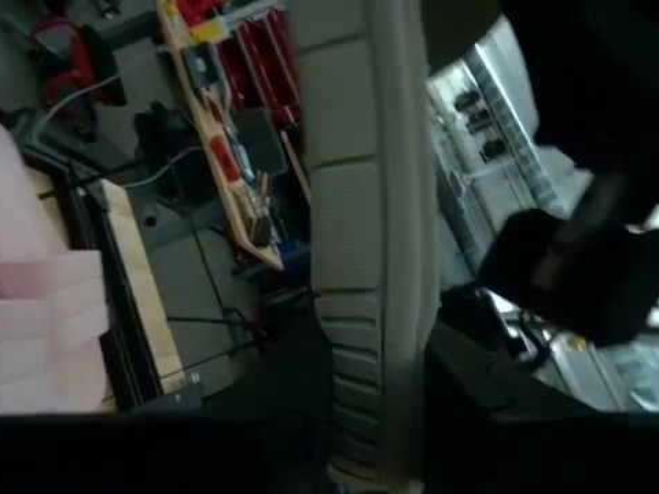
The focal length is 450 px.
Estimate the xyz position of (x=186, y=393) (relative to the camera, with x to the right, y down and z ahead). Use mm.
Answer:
(-198, 202, 609)

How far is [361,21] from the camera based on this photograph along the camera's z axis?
0.253ft

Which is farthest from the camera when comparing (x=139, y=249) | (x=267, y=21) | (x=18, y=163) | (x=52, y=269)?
(x=267, y=21)

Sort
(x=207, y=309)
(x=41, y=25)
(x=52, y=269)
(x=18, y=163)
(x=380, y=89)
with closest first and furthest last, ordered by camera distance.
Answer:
1. (x=380, y=89)
2. (x=52, y=269)
3. (x=18, y=163)
4. (x=41, y=25)
5. (x=207, y=309)

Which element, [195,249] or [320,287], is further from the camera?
[195,249]

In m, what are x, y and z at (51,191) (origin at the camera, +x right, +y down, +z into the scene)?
(-0.331, -0.066, 0.522)

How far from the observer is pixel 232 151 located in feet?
7.546

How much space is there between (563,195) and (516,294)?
4.375 metres

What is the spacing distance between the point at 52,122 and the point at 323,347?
2783 mm

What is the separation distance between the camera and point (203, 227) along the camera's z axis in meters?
2.352

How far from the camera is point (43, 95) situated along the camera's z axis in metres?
2.300

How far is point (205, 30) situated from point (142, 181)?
888 mm

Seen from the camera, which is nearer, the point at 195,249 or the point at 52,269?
the point at 52,269

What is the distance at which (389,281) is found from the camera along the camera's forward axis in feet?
0.263

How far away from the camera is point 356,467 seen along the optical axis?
0.278ft

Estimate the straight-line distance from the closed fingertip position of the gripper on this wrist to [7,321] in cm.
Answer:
24.8

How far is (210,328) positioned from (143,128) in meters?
1.545

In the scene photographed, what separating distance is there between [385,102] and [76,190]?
1.920 feet

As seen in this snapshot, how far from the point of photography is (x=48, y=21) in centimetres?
237.6

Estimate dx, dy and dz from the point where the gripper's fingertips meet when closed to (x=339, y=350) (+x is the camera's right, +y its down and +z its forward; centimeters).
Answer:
(-0.7, -0.1, -2.6)

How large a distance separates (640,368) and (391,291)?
4.031 meters

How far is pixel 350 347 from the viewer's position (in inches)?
3.26

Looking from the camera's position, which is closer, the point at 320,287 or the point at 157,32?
the point at 320,287

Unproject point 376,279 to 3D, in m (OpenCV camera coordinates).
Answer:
(0.009, 0.006, 0.081)

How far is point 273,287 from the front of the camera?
15.917 ft

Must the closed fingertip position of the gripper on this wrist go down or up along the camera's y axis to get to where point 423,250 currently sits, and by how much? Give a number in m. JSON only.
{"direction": "up", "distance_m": 0.019}

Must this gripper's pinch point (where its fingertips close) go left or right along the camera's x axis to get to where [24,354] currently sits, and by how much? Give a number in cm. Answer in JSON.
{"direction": "left", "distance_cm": 19.4}
